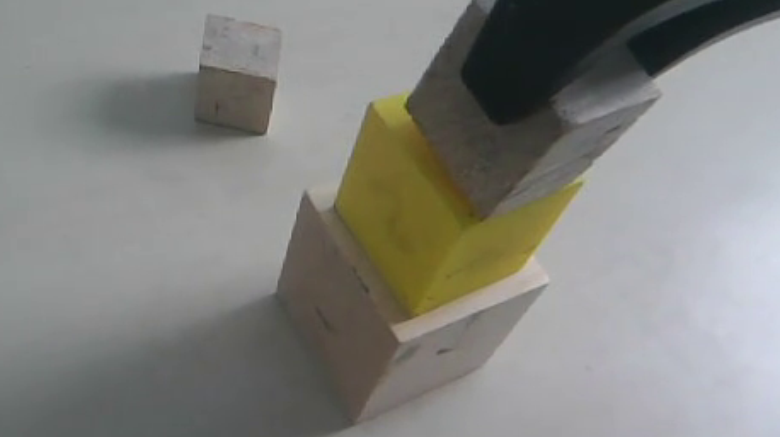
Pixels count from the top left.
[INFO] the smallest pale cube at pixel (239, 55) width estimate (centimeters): 4
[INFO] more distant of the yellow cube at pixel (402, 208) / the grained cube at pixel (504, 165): yellow cube
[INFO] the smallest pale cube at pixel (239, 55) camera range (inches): 17
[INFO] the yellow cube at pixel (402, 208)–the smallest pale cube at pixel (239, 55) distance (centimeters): 18
